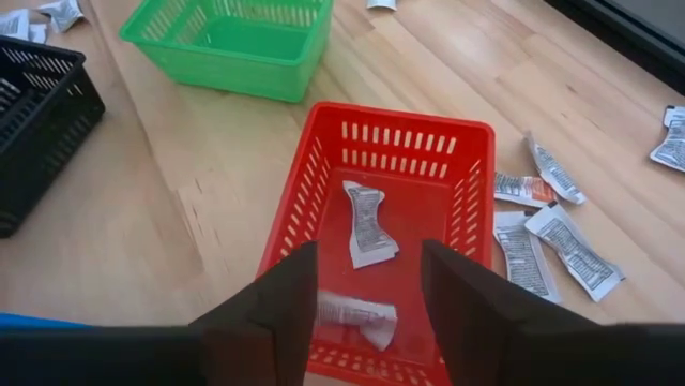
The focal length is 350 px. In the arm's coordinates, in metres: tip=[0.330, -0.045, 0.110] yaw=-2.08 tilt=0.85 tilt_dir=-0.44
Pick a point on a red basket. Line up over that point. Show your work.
Red basket: at (417, 156)
Spot straight below the gripper: (374, 314)
Error right in the image ≈ 0.034 m
Error up in the image ≈ 0.101 m
Image right, in the arm's axes = (cos(yaw), sin(yaw)) = (cos(-2.08), sin(-2.08)) = (-0.487, -0.873)
Image up, in the arm's axes = (-sin(yaw), cos(yaw)) = (0.873, -0.487)
Move = error right * image right + error up * image up = 0.034 * (-0.487, -0.873) + 0.101 * (0.873, -0.487) = (0.072, -0.079) m
Goal = tip + move = (0.330, -0.045) + (0.072, -0.079) = (0.402, -0.124) m
Distance to move = sqrt(0.072^2 + (-0.079)^2) = 0.107 m
Already lined up (within 0.02 m)? 0.107 >= 0.02, so no
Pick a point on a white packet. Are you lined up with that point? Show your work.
White packet: at (597, 273)
Spot straight below the gripper: (374, 314)
Error right in the image ≈ 0.142 m
Error up in the image ≈ 0.023 m
Image right, in the arm's axes = (cos(yaw), sin(yaw)) = (cos(-2.08), sin(-2.08)) = (-0.487, -0.873)
Image up, in the arm's axes = (-sin(yaw), cos(yaw)) = (0.873, -0.487)
Move = error right * image right + error up * image up = 0.142 * (-0.487, -0.873) + 0.023 * (0.873, -0.487) = (-0.049, -0.135) m
Goal = tip + move = (0.330, -0.045) + (-0.049, -0.135) = (0.281, -0.180) m
Distance to move = sqrt((-0.049)^2 + (-0.135)^2) = 0.144 m
Lined up (within 0.02 m)? 0.144 >= 0.02, so no
